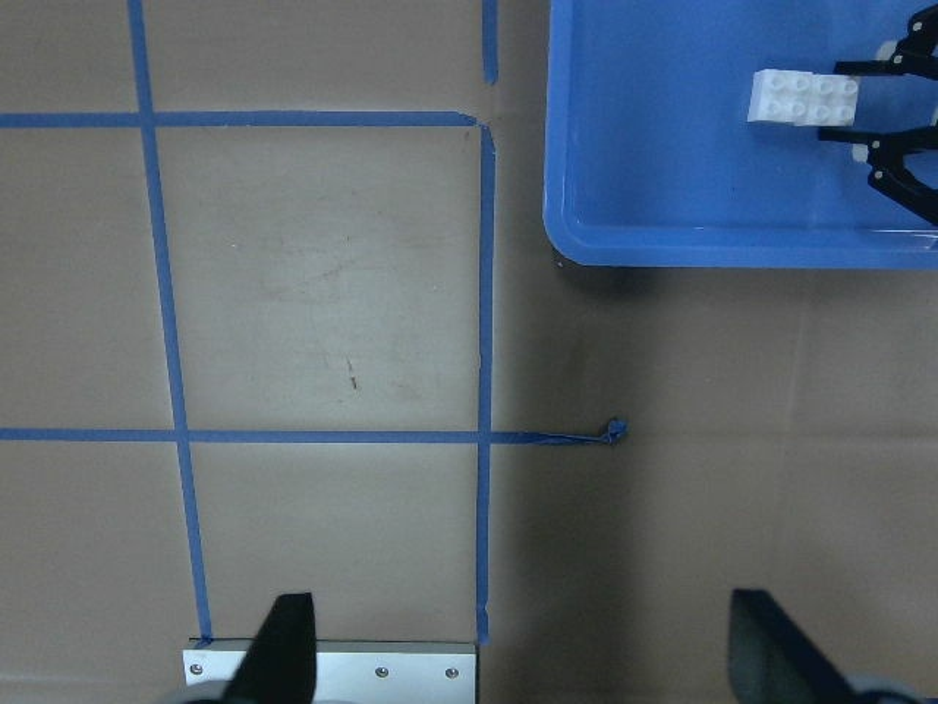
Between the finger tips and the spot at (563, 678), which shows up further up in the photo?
In the photo, the finger tips appear further up.
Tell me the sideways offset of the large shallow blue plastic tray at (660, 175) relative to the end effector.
118 millimeters right, more or less.
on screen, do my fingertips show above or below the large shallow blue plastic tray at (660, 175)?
The fingertips appear below the large shallow blue plastic tray at (660, 175) in the picture.
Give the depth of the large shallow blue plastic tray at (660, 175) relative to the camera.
It's 482 millimeters away.
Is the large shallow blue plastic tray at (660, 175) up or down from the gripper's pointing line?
Move up.
